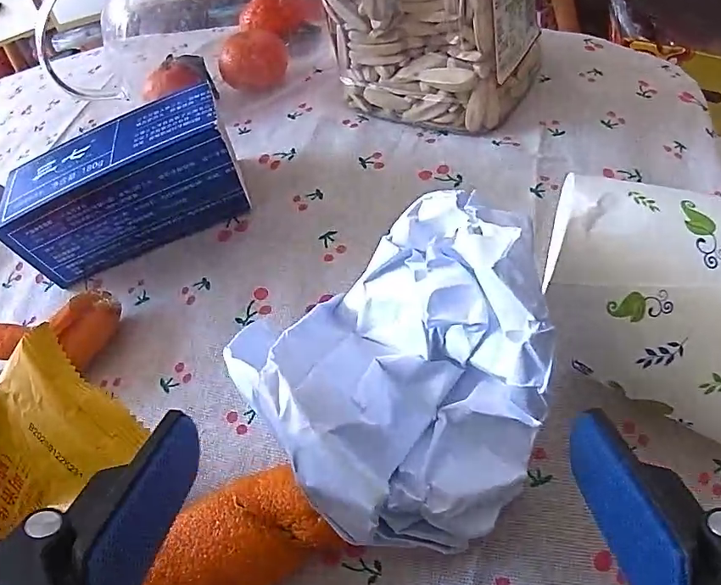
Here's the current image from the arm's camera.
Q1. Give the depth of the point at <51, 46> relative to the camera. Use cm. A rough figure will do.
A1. about 97 centimetres

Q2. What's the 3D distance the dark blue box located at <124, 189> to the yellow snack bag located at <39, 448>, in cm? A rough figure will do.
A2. about 10 centimetres

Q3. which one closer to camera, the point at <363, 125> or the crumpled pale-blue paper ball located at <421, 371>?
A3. the crumpled pale-blue paper ball located at <421, 371>

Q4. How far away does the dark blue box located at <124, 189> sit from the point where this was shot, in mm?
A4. about 189 millimetres

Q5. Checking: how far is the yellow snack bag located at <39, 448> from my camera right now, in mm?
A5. about 147 millimetres

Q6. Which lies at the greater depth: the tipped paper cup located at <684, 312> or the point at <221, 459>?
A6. the point at <221, 459>

